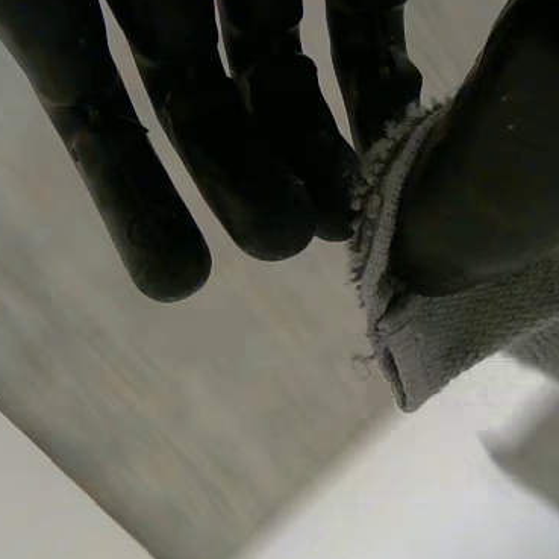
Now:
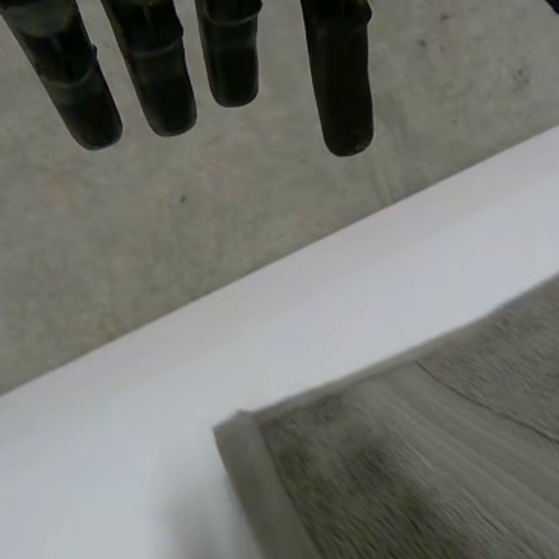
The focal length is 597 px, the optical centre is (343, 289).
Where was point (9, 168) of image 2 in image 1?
[239, 321]
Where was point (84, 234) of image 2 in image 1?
[312, 358]
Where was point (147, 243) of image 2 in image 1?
[367, 349]
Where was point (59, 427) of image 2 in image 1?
[363, 546]
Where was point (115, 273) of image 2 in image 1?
[348, 385]
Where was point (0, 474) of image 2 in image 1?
out of view
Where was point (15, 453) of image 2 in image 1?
out of view
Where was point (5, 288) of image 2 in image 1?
[261, 426]
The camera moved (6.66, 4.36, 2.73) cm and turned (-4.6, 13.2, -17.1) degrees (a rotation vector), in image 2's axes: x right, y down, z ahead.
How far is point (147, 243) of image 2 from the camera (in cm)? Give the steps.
Match in image 1: (367, 349)
Lens distortion: small
With the camera's turn undone = (367, 349) rotated by (4.6, -13.2, 17.1) degrees = (218, 286)
Shift in x = 218 − 147 = 71 px
Pixels from centre = 218 − 343 = -125 px
Depth = (focal length × move right − pixels from centre × move ahead) ÷ shift = (597 × 6.66 − (-125) × 2.73) ÷ 71 = (3976.02 − (-341.25)) ÷ 71 = 4317.27 ÷ 71 = 60.8 cm
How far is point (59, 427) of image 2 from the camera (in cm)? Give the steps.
Match in image 1: (363, 546)
Lens distortion: small
With the camera's turn undone = (363, 546) rotated by (4.6, -13.2, 17.1) degrees = (157, 473)
Shift in x = 157 − 59 = 98 px
Pixels from centre = 157 − 343 = -186 px
Depth = (focal length × move right − pixels from centre × move ahead) ÷ shift = (597 × 6.66 − (-186) × 2.73) ÷ 98 = (3976.02 − (-507.78)) ÷ 98 = 4483.8 ÷ 98 = 45.8 cm
